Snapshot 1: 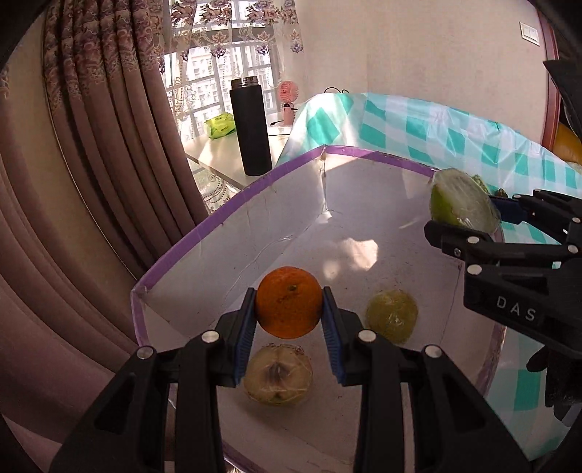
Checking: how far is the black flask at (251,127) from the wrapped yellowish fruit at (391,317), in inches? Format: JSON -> {"estimate_in": 16.1}
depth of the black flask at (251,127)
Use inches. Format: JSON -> {"estimate_in": 16.0}
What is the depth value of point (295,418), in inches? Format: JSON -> {"estimate_in": 6.4}
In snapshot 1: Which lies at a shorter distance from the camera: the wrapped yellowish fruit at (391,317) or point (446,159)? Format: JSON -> {"estimate": "wrapped yellowish fruit at (391,317)"}
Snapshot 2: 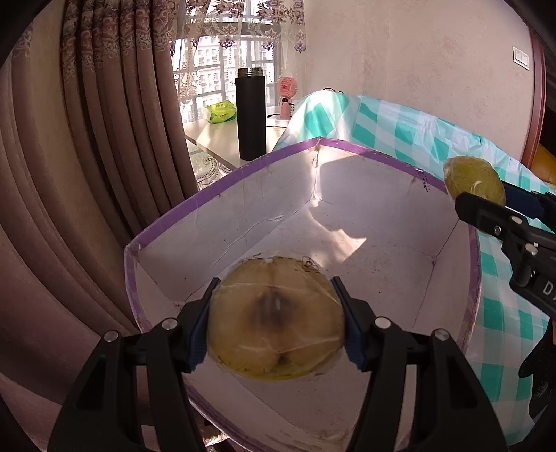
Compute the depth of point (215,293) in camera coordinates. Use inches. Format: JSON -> {"estimate_in": 3.7}
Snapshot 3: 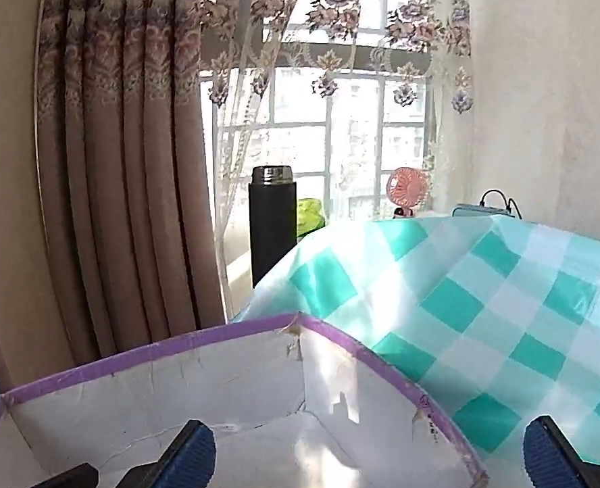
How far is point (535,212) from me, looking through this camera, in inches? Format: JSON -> {"estimate_in": 34.1}
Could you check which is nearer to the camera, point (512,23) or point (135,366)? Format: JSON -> {"estimate": "point (135,366)"}
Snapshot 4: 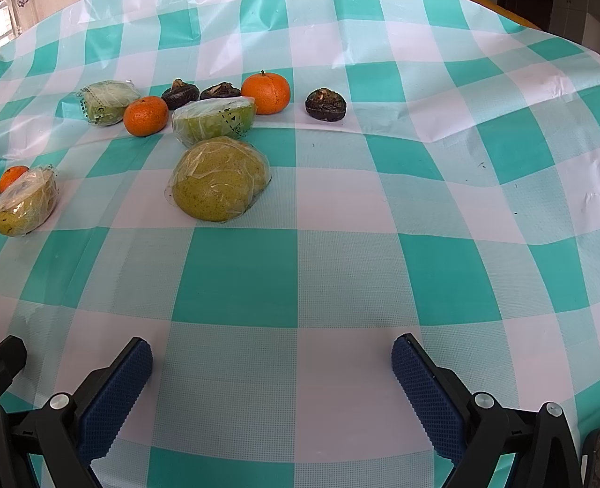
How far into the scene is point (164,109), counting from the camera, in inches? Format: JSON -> {"estimate_in": 8.3}
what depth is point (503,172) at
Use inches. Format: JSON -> {"estimate_in": 7.6}
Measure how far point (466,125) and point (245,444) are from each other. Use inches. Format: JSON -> {"estimate_in": 10.8}
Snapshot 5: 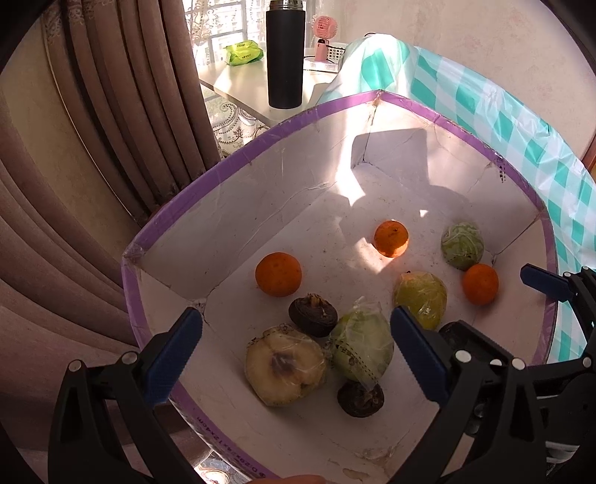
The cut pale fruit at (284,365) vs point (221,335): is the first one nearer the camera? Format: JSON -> {"estimate": true}
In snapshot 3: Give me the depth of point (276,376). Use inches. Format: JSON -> {"estimate_in": 15.2}
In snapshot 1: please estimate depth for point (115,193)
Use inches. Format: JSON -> {"estimate_in": 20.0}
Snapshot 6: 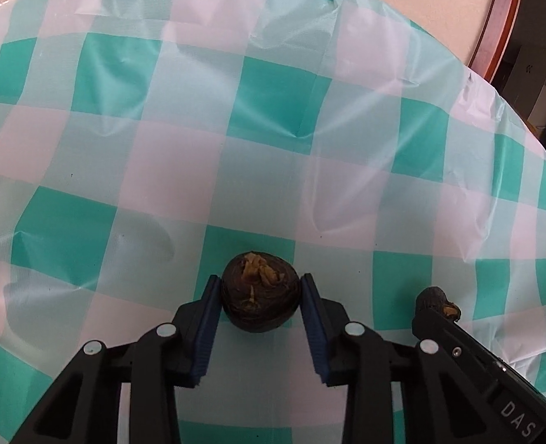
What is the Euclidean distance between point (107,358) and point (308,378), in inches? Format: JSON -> {"estimate_in": 3.9}
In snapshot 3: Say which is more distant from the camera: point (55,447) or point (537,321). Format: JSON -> {"estimate": "point (537,321)"}
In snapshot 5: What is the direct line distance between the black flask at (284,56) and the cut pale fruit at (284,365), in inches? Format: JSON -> {"estimate_in": 16.7}
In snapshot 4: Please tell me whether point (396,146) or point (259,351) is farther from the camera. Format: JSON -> {"estimate": "point (396,146)"}
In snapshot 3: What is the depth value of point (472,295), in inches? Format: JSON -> {"estimate_in": 17.8}
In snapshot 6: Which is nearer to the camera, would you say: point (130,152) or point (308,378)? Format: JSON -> {"estimate": "point (308,378)"}
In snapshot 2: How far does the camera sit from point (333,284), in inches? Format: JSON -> {"estimate_in": 4.1}
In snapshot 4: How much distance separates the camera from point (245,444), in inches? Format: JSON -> {"estimate_in": 3.4}
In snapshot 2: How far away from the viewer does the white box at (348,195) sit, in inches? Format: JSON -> {"estimate_in": 13.2}
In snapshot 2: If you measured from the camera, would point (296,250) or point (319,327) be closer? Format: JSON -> {"estimate": "point (319,327)"}
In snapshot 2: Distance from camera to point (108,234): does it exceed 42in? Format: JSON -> {"estimate": false}
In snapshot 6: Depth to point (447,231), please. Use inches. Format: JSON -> {"estimate_in": 6.7}
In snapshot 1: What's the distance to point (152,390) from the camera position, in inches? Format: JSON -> {"estimate_in": 1.9}
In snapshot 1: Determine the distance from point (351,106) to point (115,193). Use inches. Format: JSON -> {"estimate_in": 26.1}
